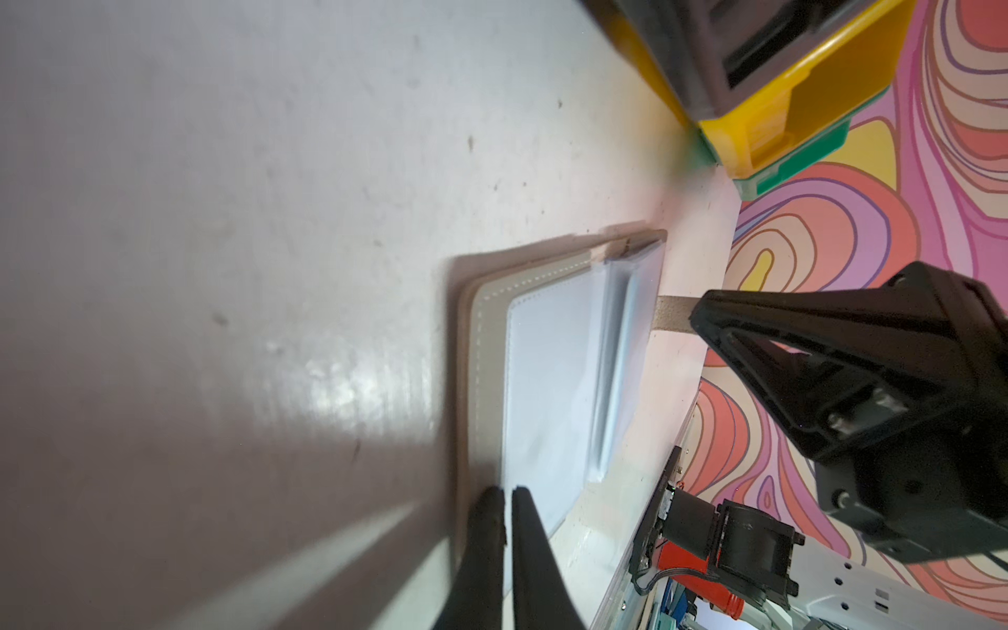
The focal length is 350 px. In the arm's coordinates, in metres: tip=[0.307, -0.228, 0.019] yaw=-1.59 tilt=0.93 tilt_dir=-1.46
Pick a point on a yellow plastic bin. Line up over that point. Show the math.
Yellow plastic bin: pixel (848, 69)
Spot straight below the gripper: (474, 493)
Error right in the image ≈ 0.194 m
Error up in the image ≈ 0.122 m
Image right, in the arm's axes = (cos(yaw), sin(yaw)) = (cos(-1.59), sin(-1.59)) = (-0.019, -1.000)
Image up, in the arm's axes = (-sin(yaw), cos(yaw)) = (1.000, -0.019)
Move = error right × image right + error up × image up = 0.194 × (-0.019, -1.000) + 0.122 × (1.000, -0.019) = (0.118, -0.196) m
Target = tip + move = (0.307, -0.228) + (0.118, -0.196) = (0.425, -0.424) m
Distance to move = √(0.118² + (-0.196)²) = 0.229 m
Lined up to begin with (within 0.02 m)? 0.229 ≥ 0.02, so no
